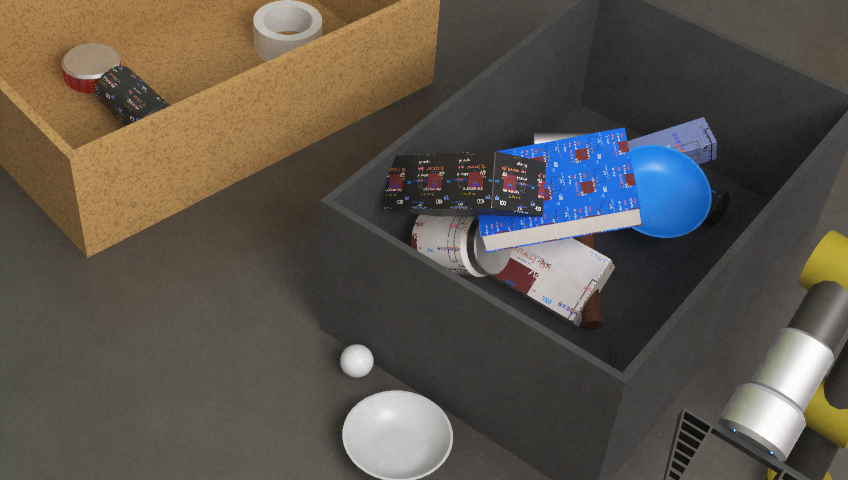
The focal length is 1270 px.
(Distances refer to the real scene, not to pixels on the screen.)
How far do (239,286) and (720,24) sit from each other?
3.150ft

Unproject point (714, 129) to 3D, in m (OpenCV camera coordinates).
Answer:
(0.409, -0.155, 1.786)

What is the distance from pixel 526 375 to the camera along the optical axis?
4.472 ft

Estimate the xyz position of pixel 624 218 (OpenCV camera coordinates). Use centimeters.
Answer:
(23.1, -2.5, 146.5)

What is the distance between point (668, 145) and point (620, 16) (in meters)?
0.204

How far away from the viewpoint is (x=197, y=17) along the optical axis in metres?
2.012

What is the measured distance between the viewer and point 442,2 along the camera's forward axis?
2.088 metres

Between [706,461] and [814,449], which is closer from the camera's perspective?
[814,449]

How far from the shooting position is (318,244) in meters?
1.681

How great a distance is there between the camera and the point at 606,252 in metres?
1.700

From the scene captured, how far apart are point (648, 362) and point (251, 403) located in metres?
0.476

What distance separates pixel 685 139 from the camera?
1716mm

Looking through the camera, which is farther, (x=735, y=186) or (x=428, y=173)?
(x=735, y=186)

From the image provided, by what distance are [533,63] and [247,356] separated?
547mm

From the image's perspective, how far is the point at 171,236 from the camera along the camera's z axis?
5.494 feet

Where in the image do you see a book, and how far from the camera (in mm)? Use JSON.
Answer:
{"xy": [573, 192], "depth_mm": 1485}

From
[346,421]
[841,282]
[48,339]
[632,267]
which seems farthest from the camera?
[632,267]

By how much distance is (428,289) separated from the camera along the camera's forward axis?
1.388 meters
